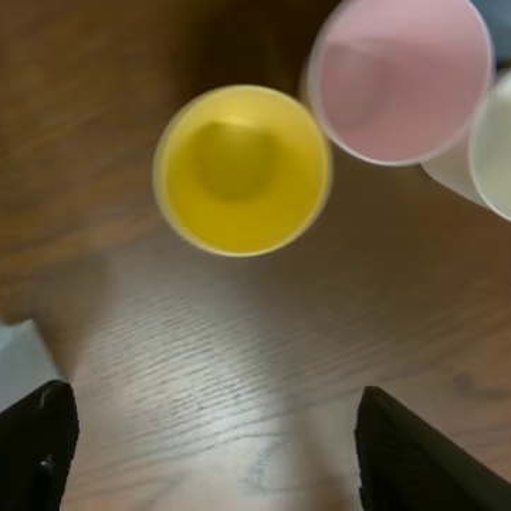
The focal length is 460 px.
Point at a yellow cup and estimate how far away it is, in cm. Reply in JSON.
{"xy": [244, 149], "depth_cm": 28.2}
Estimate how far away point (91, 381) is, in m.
0.33
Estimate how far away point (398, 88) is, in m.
0.26
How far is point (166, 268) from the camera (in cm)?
30.5
